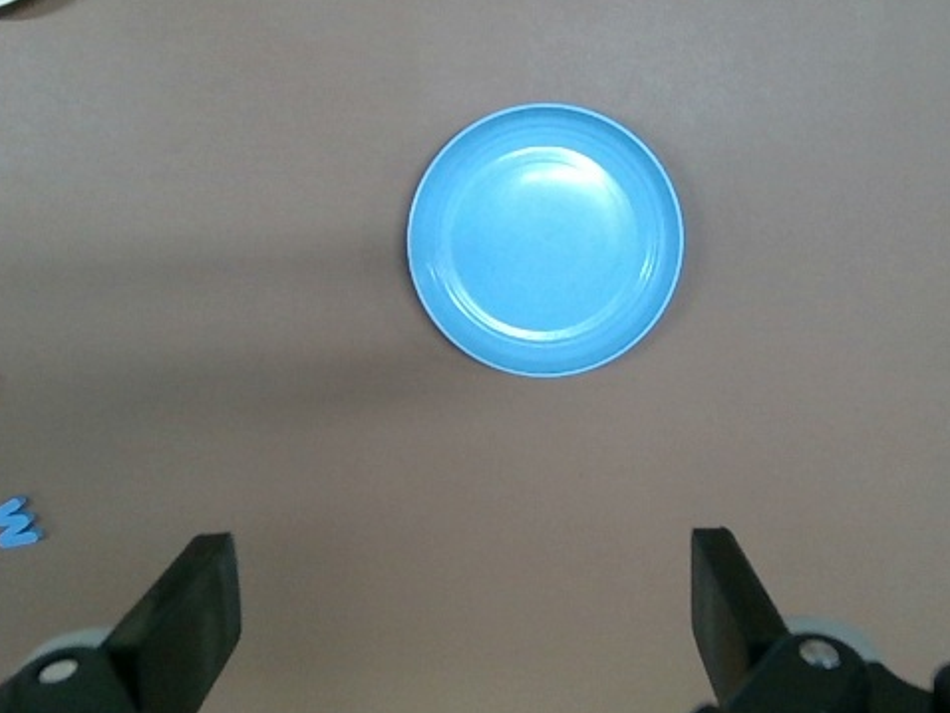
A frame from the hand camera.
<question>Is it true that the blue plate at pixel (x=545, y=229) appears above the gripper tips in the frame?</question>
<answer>Yes.</answer>
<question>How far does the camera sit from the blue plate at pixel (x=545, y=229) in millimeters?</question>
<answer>It's about 569 millimetres away.</answer>
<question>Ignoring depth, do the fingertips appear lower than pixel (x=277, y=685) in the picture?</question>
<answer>No.</answer>
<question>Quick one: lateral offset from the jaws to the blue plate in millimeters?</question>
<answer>From here, 36 millimetres right.</answer>
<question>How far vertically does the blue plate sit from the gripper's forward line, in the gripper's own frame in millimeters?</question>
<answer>Approximately 36 millimetres up.</answer>
